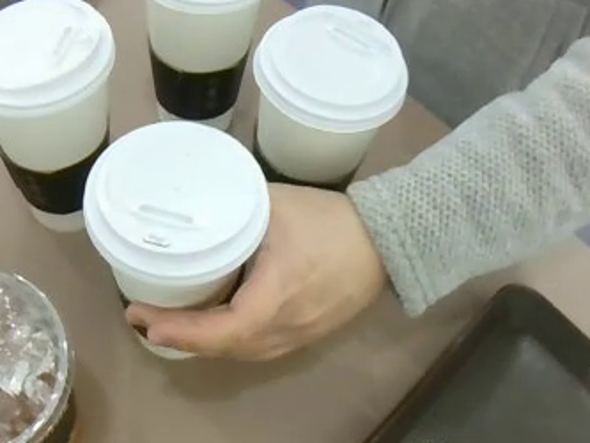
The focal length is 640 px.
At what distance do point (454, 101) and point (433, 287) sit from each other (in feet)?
0.93

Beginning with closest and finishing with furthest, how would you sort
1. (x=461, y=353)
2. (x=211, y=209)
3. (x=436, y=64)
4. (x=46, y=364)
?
(x=46, y=364), (x=211, y=209), (x=461, y=353), (x=436, y=64)

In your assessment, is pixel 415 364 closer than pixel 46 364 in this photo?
No

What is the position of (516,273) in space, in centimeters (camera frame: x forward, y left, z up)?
(50.2, -18.1, -4.1)

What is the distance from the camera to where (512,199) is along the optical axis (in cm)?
35.3

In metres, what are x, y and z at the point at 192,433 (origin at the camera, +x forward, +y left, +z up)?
(0.398, 0.067, -0.137)

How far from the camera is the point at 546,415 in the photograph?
1.439 feet

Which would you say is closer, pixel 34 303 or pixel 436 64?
pixel 34 303

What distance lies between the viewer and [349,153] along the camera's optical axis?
382 millimetres

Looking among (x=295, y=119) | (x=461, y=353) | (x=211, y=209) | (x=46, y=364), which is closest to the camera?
(x=46, y=364)

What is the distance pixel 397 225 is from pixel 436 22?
279mm

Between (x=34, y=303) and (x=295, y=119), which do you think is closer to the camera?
(x=34, y=303)

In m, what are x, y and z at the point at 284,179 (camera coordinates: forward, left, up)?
(0.411, 0.007, 0.027)

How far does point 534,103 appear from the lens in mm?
354

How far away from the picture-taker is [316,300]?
356 mm

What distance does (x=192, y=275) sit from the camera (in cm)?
28.3

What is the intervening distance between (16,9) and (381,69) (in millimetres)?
216

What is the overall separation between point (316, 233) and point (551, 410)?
0.24 meters

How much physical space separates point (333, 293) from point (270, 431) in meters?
0.12

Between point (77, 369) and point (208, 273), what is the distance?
0.584 feet

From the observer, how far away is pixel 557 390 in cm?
45.1

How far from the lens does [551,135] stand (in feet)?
1.13

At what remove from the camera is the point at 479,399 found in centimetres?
43.7
